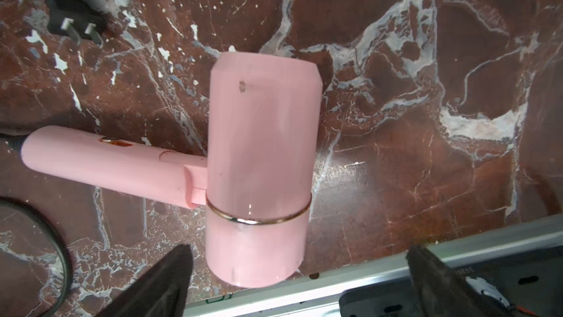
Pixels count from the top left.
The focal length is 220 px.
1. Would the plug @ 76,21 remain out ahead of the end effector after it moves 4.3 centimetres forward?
Yes
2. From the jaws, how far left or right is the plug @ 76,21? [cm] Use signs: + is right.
-14.8
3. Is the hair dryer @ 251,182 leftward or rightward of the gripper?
left
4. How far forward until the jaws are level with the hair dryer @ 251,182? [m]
0.029
